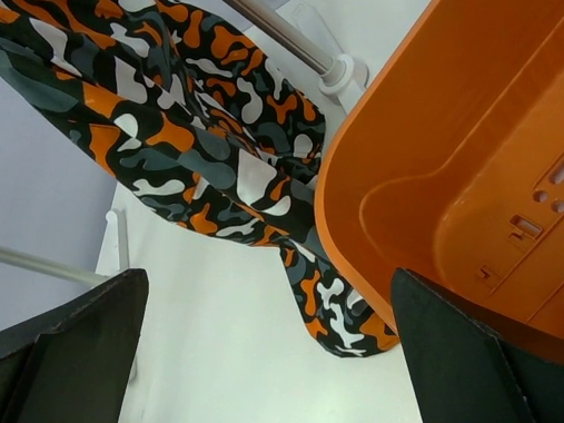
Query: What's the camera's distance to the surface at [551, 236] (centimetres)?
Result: 32.6 centimetres.
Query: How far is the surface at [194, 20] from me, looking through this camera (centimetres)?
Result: 40.6 centimetres.
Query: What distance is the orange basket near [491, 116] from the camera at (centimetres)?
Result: 35.2 centimetres.
